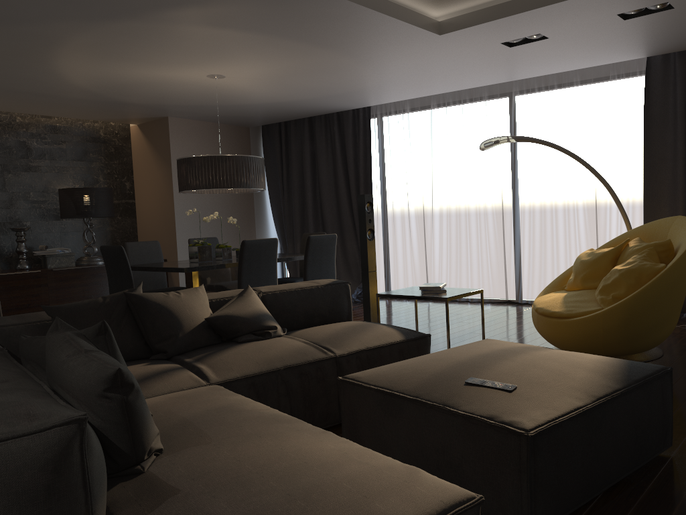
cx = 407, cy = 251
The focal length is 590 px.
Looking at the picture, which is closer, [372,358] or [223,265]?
[372,358]

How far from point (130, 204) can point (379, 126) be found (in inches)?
141

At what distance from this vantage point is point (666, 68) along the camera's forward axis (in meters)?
5.67

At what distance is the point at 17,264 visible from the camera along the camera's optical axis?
6.72 meters

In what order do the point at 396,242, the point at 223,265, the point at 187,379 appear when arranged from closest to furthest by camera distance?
the point at 187,379 < the point at 223,265 < the point at 396,242

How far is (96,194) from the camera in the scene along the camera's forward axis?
711 centimetres

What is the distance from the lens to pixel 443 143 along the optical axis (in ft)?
24.3

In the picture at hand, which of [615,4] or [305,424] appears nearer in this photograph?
[305,424]

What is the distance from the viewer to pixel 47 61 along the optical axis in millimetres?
4860

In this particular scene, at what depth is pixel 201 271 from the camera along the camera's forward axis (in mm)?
5387

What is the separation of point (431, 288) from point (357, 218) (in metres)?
4.13

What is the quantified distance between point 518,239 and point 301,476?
569 cm

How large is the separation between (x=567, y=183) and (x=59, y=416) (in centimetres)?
598

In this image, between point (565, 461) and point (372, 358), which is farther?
point (372, 358)

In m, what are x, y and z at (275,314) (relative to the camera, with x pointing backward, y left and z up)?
(-3.67, 0.82, -0.39)

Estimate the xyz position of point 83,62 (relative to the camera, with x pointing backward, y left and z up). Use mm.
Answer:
(-4925, 2710, 1583)

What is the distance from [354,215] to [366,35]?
12.0ft

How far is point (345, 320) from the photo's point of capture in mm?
4052

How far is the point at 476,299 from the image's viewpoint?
7.30 meters

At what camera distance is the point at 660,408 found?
2.45 meters

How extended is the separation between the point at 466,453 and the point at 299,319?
1.97 m

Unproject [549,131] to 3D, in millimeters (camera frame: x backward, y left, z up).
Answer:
(-6701, -1614, 1369)

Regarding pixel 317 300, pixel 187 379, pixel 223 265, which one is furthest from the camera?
pixel 223 265
